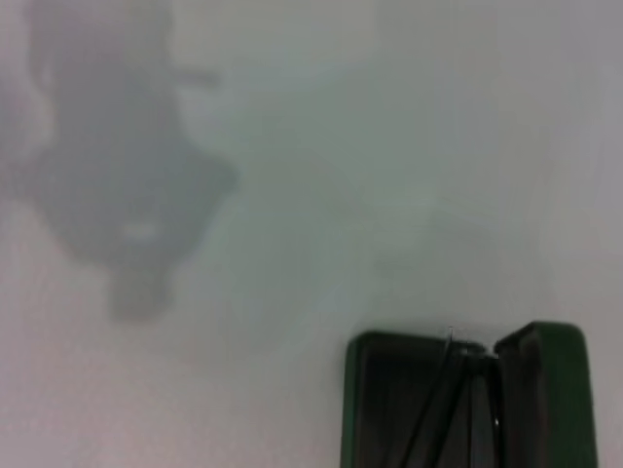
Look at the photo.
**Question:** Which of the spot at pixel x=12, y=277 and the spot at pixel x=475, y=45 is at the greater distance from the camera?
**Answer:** the spot at pixel x=475, y=45

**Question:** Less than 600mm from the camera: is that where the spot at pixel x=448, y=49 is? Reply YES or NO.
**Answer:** YES

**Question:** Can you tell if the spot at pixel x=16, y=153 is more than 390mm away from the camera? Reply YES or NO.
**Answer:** NO

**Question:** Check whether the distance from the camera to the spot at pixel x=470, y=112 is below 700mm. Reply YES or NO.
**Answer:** YES

